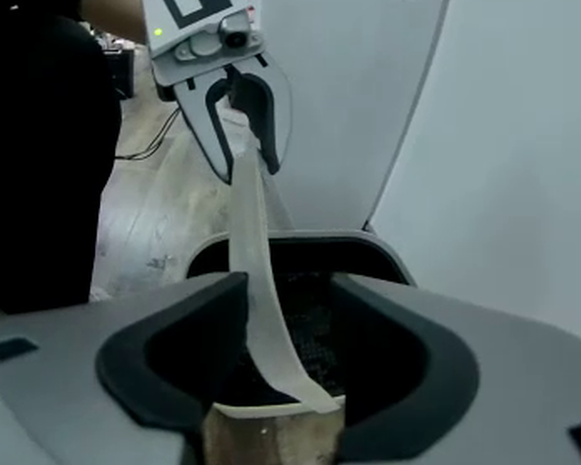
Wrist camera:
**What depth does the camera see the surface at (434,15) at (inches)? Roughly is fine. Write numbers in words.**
Ten inches.

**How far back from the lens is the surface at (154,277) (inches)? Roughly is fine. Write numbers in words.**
Twenty inches.

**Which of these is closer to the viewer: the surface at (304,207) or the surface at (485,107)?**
The surface at (485,107).

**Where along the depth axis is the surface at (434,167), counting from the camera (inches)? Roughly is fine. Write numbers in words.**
Fourteen inches.

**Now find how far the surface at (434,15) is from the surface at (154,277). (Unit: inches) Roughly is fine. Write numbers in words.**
Twenty-eight inches.

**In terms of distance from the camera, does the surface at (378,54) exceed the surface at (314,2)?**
Yes.

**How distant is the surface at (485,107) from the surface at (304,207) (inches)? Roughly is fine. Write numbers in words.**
Fourteen inches.

